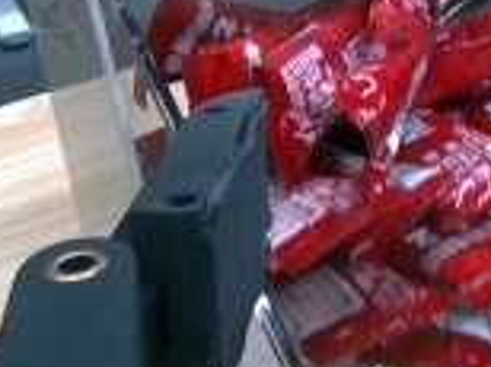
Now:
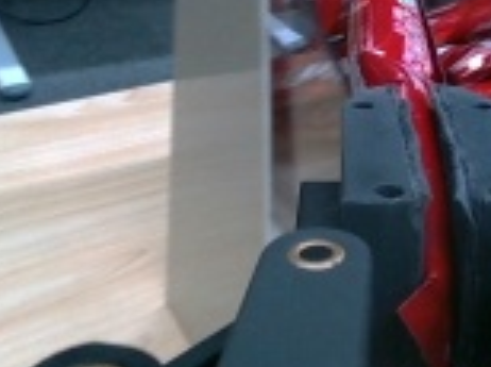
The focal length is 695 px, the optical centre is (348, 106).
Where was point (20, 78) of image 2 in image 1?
[21, 25]
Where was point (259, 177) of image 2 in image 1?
hidden
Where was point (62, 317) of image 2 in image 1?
out of view
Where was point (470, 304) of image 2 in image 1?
on the gripper
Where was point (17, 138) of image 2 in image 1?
out of view
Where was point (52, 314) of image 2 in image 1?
out of view
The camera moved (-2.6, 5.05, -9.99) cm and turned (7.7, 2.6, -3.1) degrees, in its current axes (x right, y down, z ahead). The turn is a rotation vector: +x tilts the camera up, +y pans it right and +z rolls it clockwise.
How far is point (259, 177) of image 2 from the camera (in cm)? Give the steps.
Same point in image 1: hidden, so can't triangulate
Estimated depth ≈ 26.9 cm
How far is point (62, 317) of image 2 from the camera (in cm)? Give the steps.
Same point in image 1: out of view, so can't triangulate
Estimated depth ≈ 37.8 cm
